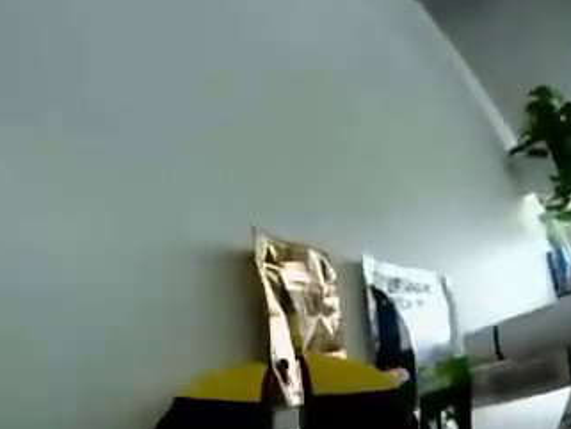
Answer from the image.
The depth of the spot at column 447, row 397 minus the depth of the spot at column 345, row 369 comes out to 10.6 cm.
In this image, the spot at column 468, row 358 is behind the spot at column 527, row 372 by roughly 3.3 cm.
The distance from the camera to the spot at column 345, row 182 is 22.1 cm.
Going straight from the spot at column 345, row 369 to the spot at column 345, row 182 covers 13.7 cm.
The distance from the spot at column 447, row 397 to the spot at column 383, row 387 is 16.0 cm.
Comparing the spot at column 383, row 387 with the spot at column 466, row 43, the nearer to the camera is the spot at column 383, row 387.
